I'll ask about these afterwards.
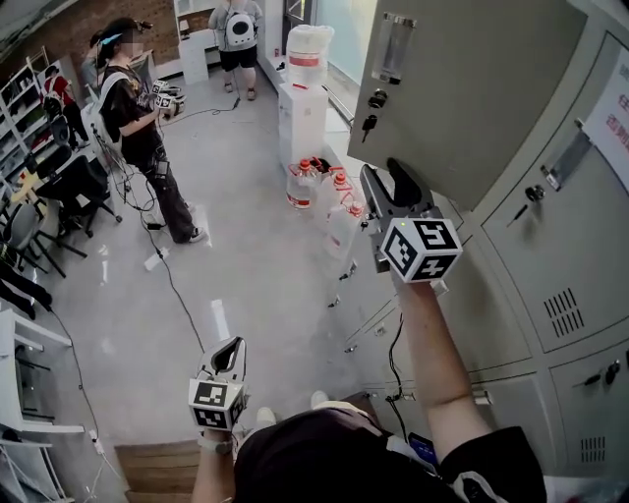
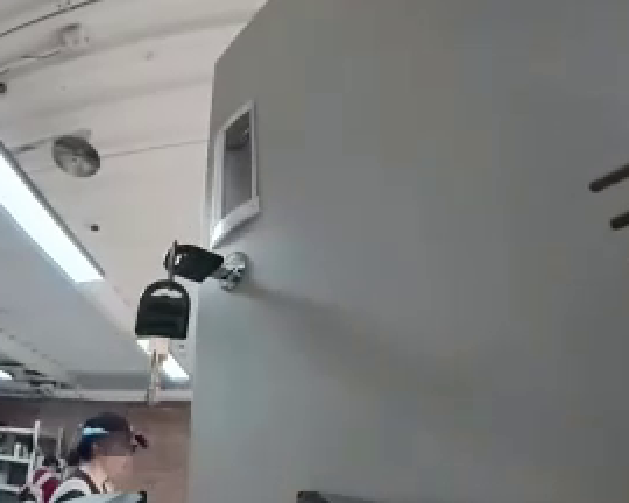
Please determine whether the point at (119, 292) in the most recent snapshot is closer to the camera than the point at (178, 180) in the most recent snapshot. No.
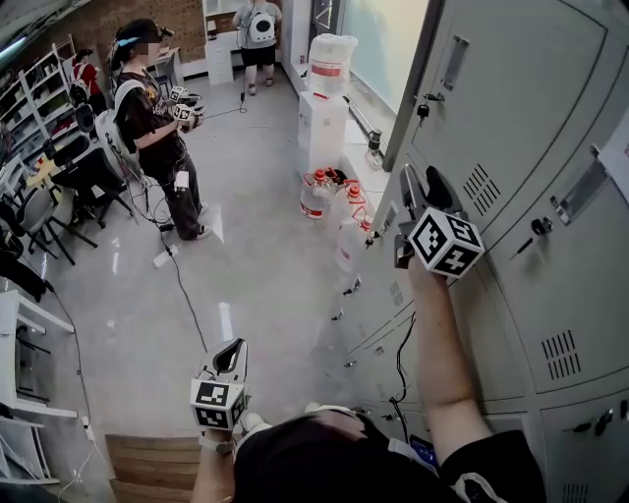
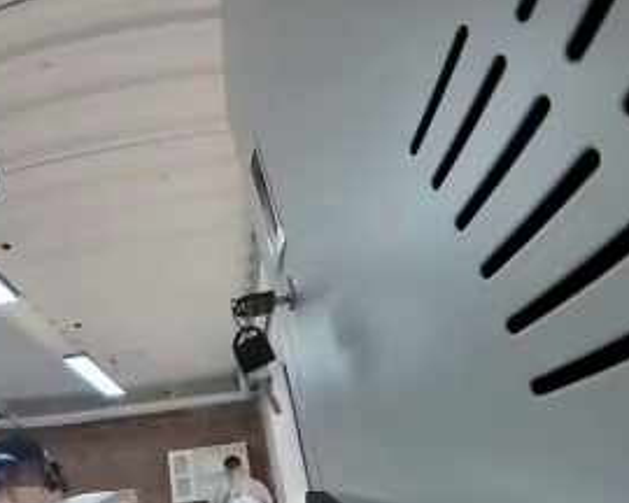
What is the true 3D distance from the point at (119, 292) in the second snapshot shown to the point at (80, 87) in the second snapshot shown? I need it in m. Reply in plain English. Around 1.86 meters, point to point.
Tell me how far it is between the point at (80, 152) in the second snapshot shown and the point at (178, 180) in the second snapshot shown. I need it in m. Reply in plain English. Close to 0.70 meters.
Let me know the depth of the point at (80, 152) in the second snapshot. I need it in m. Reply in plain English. Around 1.13 meters.
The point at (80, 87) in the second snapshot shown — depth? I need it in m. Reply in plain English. Looks like 1.29 meters.
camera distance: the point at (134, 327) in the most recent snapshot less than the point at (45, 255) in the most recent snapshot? No.
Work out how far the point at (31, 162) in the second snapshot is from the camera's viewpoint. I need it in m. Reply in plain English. It's roughly 1.50 meters from the lens.
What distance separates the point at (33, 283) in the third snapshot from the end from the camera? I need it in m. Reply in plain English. Roughly 2.38 meters from the viewpoint.
